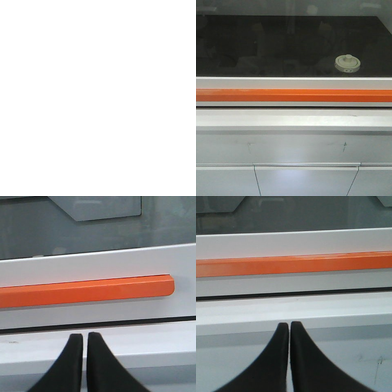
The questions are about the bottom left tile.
Query: Looking at the image, does the orange bar at (75, 291) sit to the right of the end effector?
Result: no
Query: How far forward must the end effector still travel before its fingertips draw even with the orange bar at (75, 291) in metres? Just the number.
Result: 0.197
